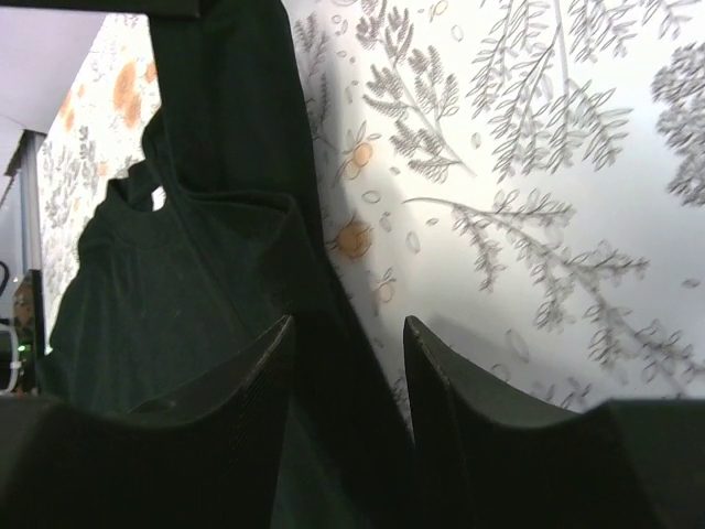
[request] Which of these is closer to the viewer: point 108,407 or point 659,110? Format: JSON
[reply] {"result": "point 659,110"}
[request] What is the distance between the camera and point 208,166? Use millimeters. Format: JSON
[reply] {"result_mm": 184}
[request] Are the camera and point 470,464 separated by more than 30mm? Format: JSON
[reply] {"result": true}
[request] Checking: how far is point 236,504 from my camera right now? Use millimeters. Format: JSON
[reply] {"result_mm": 74}
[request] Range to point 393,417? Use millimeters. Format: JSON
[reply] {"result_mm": 165}
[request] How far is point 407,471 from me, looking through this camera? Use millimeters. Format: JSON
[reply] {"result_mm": 158}
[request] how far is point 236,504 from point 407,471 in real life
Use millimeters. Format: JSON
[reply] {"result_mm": 99}
